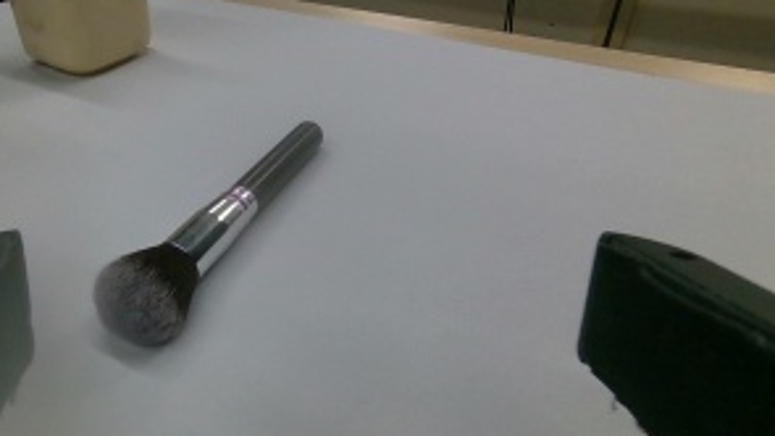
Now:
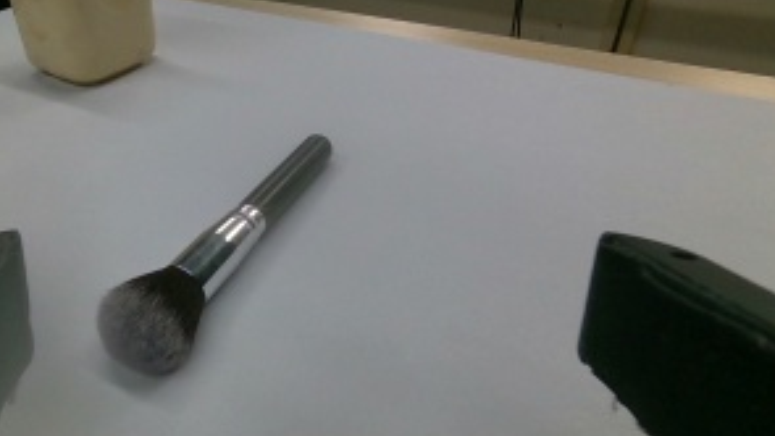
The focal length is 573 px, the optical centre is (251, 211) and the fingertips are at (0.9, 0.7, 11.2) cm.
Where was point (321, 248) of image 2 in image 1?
[312, 229]
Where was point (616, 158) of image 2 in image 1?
[605, 148]
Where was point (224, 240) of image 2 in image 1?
[217, 219]
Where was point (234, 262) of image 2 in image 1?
[227, 241]
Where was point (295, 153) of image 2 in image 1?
[287, 139]
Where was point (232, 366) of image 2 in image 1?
[224, 338]
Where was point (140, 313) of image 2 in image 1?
[136, 285]
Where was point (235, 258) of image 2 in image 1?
[227, 238]
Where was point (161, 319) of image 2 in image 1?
[156, 291]
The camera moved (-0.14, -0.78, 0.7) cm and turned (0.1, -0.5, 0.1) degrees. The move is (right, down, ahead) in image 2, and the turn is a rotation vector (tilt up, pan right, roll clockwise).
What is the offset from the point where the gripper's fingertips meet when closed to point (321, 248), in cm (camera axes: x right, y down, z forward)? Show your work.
In image 1: (312, 229)
Lens distortion: small
Corrected for the turn = (312, 229) rotated by (-0.1, 0.5, -0.1) degrees = (317, 230)
Parallax in y = 230 − 248 = -18 px
Pixels from centre = 230 − 211 = 19 px
Depth = (focal length × move down − pixels from centre × move ahead) / parallax = (573 × (-0.78) − 19 × 0.7) / (-18) = (-446.94 − 13.3) / (-18) = -460.24 / (-18) = 25.6 cm
Right of the camera = (x − centre x) × depth / focal length = (321 − 251) × 25.6 / 573 = 3.1 cm
Down from the camera = (y − centre y) × depth / focal length = (248 − 211) × 25.6 / 573 = 1.7 cm
From the fingertips = (right, down, depth) − fingertips = (3.1, 1.7, 25.6) − (0.9, 0.7, 11.2) = (2.2, 1.0, 14.4) cm
Would closing now pinch that exact spot? no
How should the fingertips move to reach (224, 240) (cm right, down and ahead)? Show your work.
In image 1: (217, 219)
Lens distortion: small
Corrected for the turn = (217, 219) rotated by (-0.1, 0.5, -0.1) degrees = (222, 220)
Parallax in y = 220 − 240 = -20 px
Pixels from centre = 220 − 211 = 9 px
Depth = (focal length × move down − pixels from centre × move ahead) / parallax = (573 × (-0.78) − 9 × 0.7) / (-20) = (-446.94 − 6.3) / (-20) = -453.24 / (-20) = 22.7 cm
Right of the camera = (x − centre x) × depth / focal length = (224 − 251) × 22.7 / 573 = -1.1 cm
Down from the camera = (y − centre y) × depth / focal length = (240 − 211) × 22.7 / 573 = 1.1 cm
From the fingertips = (right, down, depth) − fingertips = (-1.1, 1.1, 22.7) − (0.9, 0.7, 11.2) = (-2.0, 0.4, 11.5) cm
Would closing now pinch that exact spot? no
